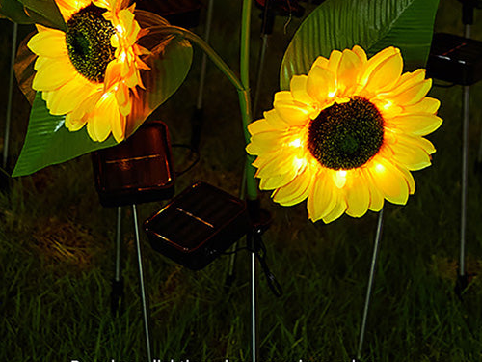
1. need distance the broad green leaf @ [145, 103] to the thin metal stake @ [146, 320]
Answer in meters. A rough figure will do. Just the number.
0.3
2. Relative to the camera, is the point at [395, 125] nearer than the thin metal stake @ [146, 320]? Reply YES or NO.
YES
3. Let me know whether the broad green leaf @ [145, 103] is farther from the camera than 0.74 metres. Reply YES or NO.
YES
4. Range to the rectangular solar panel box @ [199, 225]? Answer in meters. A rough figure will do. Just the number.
1.4
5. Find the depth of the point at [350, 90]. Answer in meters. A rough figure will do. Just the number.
1.3
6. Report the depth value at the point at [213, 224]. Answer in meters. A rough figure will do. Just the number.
1.4
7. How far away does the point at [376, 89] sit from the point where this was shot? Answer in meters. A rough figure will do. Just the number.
1.3
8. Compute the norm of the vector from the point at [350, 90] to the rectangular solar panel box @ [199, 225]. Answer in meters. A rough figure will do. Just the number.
0.2
